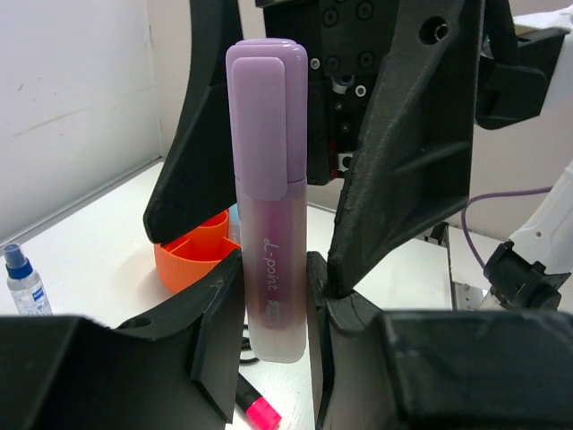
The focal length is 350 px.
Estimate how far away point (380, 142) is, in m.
0.093
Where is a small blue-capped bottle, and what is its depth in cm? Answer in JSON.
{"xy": [24, 282], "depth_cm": 39.9}
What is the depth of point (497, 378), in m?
0.030
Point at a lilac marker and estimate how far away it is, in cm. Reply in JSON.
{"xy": [267, 72], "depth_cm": 8.9}
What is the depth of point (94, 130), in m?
0.725
